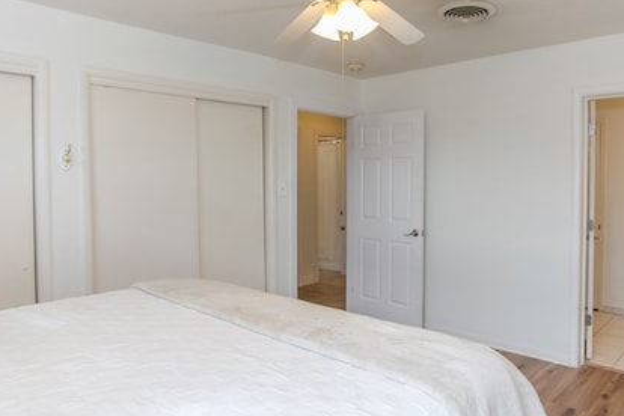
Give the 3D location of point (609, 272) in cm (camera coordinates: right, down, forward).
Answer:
(296, 64, 484)

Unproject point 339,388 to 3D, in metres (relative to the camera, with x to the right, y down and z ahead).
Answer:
(0.07, 0.47, 1.31)

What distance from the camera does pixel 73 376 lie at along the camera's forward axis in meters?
1.44

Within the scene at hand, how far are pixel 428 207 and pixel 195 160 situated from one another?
6.49 feet

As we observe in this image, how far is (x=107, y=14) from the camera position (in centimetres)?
292

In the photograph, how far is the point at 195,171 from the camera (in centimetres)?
355

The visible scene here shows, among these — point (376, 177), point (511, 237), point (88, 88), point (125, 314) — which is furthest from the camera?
point (376, 177)

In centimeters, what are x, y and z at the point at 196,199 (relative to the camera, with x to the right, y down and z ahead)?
(-81, -6, 357)

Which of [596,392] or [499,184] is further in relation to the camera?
[499,184]

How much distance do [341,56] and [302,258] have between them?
301 cm

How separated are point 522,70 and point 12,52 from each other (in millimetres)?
3262

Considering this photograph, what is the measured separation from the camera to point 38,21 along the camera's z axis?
278 centimetres

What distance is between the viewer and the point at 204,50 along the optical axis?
11.5ft

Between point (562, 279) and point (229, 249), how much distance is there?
2.43 meters

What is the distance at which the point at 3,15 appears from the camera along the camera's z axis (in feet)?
8.75

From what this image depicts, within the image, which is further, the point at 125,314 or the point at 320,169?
the point at 320,169

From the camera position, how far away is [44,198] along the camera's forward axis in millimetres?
2855

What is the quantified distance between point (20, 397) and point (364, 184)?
11.5ft

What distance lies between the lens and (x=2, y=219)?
9.04ft

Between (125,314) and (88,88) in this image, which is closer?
(125,314)

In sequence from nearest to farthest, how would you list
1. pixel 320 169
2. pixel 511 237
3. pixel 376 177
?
pixel 511 237 < pixel 376 177 < pixel 320 169

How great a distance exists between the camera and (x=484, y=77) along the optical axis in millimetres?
3801

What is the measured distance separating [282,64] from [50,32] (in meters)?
1.67
